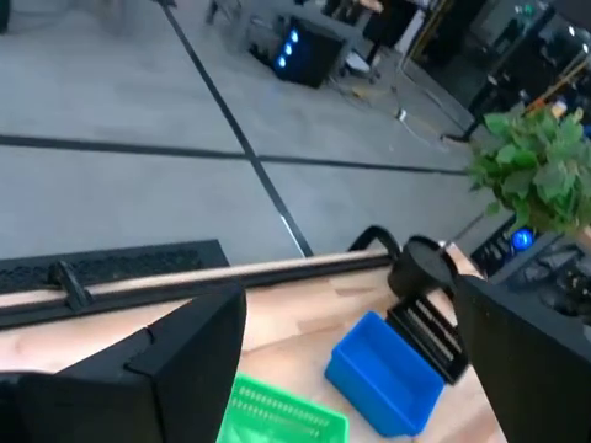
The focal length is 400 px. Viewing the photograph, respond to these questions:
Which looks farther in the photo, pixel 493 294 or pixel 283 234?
pixel 283 234

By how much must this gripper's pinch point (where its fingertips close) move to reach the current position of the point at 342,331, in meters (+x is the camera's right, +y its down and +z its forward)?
(0.064, 0.164, 0.551)

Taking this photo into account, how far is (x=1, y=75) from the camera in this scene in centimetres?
186.2

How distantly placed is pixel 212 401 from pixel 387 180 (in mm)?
3066

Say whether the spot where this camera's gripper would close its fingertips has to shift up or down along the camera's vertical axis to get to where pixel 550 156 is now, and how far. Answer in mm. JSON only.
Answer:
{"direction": "up", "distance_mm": 110}

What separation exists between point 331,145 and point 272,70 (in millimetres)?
958

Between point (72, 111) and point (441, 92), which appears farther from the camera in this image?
point (441, 92)

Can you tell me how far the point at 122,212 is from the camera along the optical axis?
1645mm

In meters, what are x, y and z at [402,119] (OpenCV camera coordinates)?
(1.135, -1.080, 4.200)

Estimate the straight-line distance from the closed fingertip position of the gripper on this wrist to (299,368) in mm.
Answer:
501

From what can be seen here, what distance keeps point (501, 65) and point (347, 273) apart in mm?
4430

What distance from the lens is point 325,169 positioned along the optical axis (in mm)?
2714

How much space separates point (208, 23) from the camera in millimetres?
3495

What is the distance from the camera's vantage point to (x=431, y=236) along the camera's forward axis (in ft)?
9.035

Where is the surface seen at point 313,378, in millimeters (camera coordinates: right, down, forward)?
(26, 226, 570)

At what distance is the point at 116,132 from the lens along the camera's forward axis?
1960mm

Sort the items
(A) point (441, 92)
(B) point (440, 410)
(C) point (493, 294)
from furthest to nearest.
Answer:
(A) point (441, 92), (B) point (440, 410), (C) point (493, 294)

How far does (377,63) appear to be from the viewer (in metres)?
4.952

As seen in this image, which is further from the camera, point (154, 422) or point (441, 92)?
point (441, 92)

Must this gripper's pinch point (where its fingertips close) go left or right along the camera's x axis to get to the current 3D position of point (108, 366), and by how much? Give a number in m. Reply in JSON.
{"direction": "left", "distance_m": 0.044}

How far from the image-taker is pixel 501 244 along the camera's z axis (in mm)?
2672

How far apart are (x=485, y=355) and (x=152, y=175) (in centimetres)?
193.6

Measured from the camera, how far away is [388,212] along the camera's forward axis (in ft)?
8.900

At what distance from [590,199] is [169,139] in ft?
6.410

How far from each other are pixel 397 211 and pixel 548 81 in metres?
2.439

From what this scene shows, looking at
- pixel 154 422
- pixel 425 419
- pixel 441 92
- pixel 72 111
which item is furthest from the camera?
pixel 441 92

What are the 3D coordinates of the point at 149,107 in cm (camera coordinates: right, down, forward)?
(-80.1, -62.6, 223.1)
